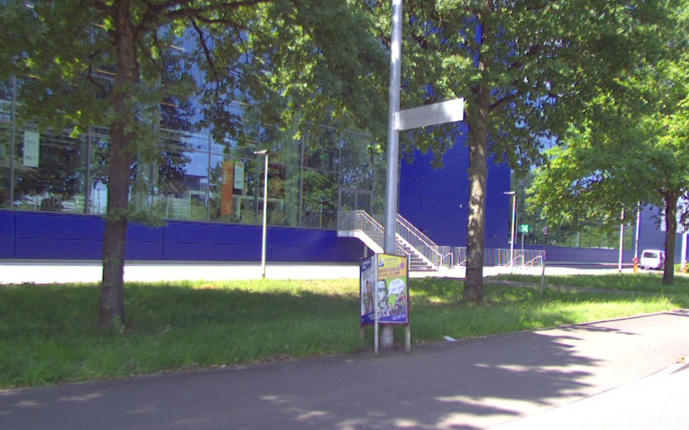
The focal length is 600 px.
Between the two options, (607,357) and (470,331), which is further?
(470,331)

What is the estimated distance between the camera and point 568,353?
8.47 metres

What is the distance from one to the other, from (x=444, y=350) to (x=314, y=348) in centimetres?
187

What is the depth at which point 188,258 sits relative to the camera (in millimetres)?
25569

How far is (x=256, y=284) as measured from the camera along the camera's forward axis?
17311mm

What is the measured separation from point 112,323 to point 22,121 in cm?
553

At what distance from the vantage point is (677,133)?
2455 cm

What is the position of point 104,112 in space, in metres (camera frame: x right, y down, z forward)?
(-3.23, -1.33, 8.08)

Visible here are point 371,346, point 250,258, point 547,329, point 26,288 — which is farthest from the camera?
point 250,258

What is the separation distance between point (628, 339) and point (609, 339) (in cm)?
37

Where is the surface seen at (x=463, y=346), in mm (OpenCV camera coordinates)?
(1667, 1790, 8383)

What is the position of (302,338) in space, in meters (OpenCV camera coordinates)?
(-0.54, 1.53, 7.58)

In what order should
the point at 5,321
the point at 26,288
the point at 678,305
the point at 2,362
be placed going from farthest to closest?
the point at 678,305 > the point at 26,288 > the point at 5,321 > the point at 2,362

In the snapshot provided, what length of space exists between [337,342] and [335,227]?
2406cm

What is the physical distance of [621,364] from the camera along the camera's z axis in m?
8.06

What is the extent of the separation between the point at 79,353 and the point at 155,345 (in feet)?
2.63

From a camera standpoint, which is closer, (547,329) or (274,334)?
(274,334)

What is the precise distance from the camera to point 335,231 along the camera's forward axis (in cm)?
3176

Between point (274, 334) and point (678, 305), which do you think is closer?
point (274, 334)

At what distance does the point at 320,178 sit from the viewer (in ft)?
144

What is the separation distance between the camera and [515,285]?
22.2 m

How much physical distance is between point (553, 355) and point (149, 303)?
26.0ft

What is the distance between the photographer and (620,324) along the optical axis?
11.4 metres
